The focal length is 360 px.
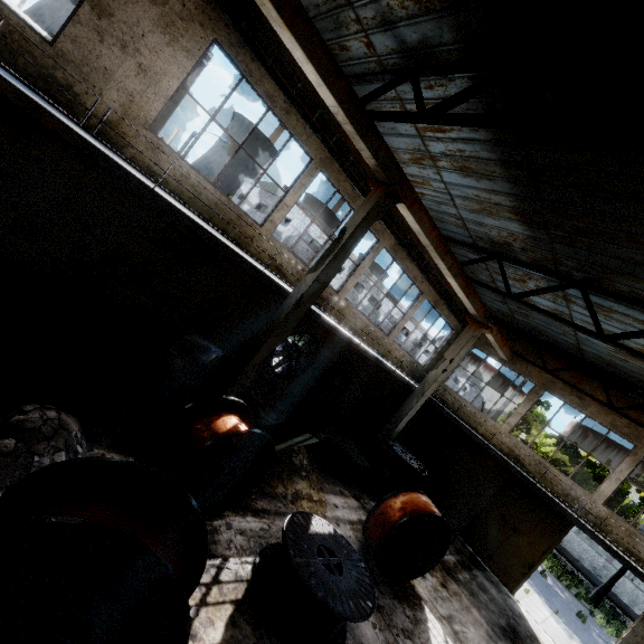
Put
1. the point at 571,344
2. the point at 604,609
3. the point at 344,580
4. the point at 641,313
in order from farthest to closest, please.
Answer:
the point at 604,609 > the point at 571,344 > the point at 641,313 > the point at 344,580

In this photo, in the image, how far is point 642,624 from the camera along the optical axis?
11.0 m

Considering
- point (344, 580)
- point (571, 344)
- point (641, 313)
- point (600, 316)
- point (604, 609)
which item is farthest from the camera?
point (604, 609)

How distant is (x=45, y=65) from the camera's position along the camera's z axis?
7.53m

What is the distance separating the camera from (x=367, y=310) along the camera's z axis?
155 feet

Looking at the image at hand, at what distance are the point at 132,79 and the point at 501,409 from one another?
23.9 meters

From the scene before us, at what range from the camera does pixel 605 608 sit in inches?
922

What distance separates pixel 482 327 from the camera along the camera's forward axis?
47.0 ft

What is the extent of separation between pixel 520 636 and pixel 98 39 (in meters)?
19.4

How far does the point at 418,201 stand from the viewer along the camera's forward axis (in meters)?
9.86

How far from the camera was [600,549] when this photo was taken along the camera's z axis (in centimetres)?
2879

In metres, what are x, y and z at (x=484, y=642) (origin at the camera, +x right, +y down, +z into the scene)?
(4.36, 8.55, 9.08)

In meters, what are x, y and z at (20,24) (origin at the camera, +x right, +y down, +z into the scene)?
(-5.63, -5.58, 7.15)

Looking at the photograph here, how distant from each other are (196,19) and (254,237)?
5104 mm

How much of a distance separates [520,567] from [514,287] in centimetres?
1124

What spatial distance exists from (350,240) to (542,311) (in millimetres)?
6365

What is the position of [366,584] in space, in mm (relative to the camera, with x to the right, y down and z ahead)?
(818, 4785, 6330)

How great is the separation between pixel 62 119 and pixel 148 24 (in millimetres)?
3393

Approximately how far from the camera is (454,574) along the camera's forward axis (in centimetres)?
1159

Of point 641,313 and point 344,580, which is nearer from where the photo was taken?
point 344,580

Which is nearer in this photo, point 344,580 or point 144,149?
point 344,580

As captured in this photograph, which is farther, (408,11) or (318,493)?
(318,493)

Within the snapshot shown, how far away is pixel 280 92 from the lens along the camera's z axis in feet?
32.2
